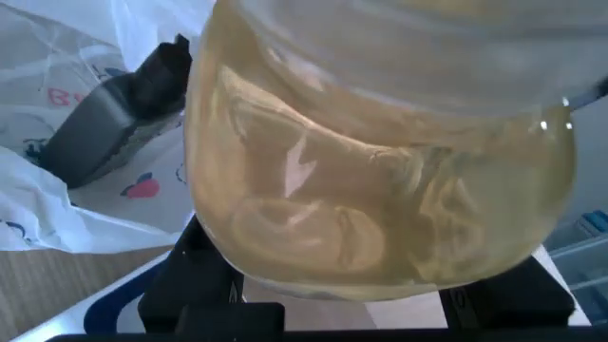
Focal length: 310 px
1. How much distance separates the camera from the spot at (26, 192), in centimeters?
18.8 centimeters
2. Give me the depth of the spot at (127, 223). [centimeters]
21.5 centimeters
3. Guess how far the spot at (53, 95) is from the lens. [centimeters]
27.0 centimeters
